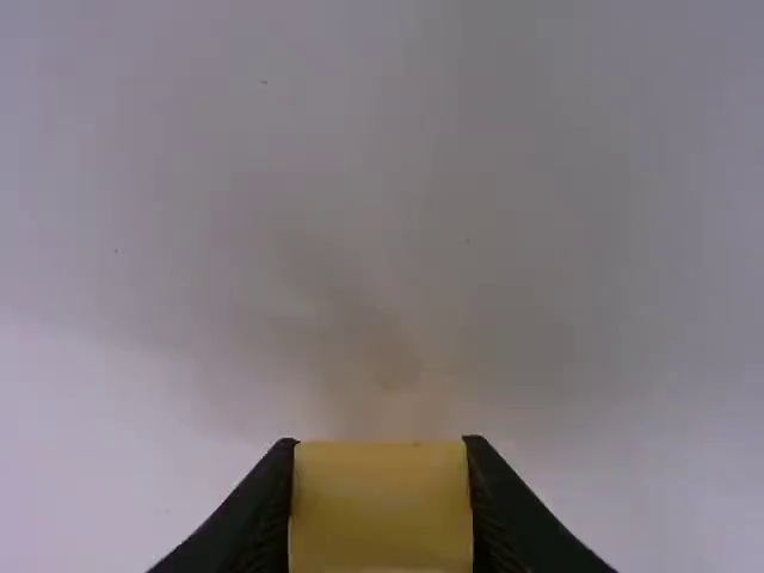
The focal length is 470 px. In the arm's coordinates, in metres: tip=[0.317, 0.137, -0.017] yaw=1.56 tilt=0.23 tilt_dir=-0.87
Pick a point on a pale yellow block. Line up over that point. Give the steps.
Pale yellow block: at (375, 506)
Where the gripper would land: (386, 463)
Error right in the picture ≈ 0.001 m
Error up in the picture ≈ 0.006 m (measured parallel to the ground, though from here the point appears below the landing spot)
Picture right, in the arm's axes = (cos(yaw), sin(yaw)) = (cos(1.56), sin(1.56)) = (0.011, 1.000)
Picture up, in the arm's axes = (-sin(yaw), cos(yaw)) = (-1.000, 0.011)
Move = error right × picture right + error up × picture up = 0.001 × (0.011, 1.000) + 0.006 × (-1.000, 0.011) = (-0.006, 0.001) m
New position = tip + move = (0.317, 0.137) + (-0.006, 0.001) = (0.311, 0.138) m
Distance to move = √((-0.006)² + 0.001²) = 0.006 m
Lined up to begin with (within 0.02 m)? 0.006 < 0.02, so yes
